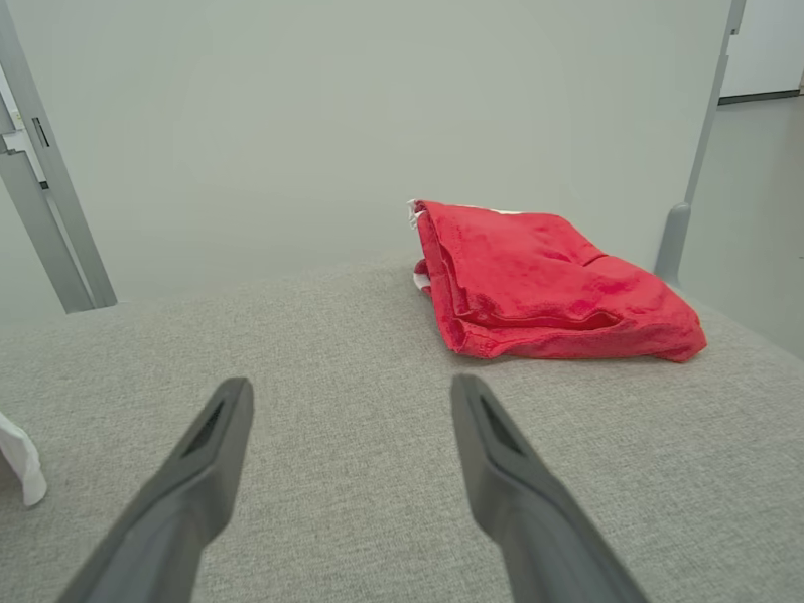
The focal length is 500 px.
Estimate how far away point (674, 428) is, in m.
0.246
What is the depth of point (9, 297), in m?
0.707
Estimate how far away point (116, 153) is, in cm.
63.8
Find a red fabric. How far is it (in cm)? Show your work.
Pixel: (537, 299)
Opposite edges: (430, 279), (668, 287)
Size in the image = √((668 - 430)² + (287 - 279)²) = 238 px
Actual size ≈ 14.6 cm
Depth = focal length · actual size / size in the image = 500 · 14.6 / 238 = 30.7 cm
